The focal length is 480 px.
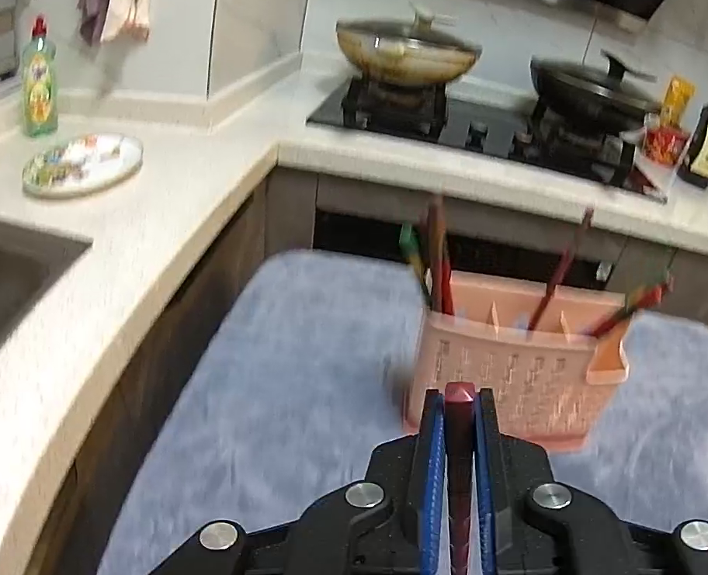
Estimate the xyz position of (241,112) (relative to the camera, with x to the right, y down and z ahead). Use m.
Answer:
(-0.236, -0.342, 0.897)

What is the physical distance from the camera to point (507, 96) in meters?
1.204

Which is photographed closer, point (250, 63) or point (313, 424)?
point (313, 424)

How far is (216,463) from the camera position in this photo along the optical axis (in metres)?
0.388

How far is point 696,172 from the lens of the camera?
0.958m

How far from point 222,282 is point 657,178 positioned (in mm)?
988

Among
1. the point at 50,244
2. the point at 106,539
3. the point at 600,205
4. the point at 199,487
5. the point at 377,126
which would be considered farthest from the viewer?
the point at 377,126

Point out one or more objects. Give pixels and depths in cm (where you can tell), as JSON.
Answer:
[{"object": "white counter", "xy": [69, 318], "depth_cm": 40.5}, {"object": "pink slotted utensil basket", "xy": [535, 387], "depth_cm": 36.6}, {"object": "red chopstick", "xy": [458, 550]}, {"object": "blue-grey cloth", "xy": [272, 395], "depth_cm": 45.6}]

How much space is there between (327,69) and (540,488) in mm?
1368

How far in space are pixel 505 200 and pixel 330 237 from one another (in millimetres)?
336

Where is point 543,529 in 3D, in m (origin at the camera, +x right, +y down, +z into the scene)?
(0.029, 0.041, 0.067)

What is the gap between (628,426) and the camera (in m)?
0.437

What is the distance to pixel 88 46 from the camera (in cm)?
74.3

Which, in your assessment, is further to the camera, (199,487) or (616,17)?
(616,17)

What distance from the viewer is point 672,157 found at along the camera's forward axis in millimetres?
1042

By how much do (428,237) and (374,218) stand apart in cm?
57.7

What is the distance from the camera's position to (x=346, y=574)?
0.061 metres

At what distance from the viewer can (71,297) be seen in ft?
1.402
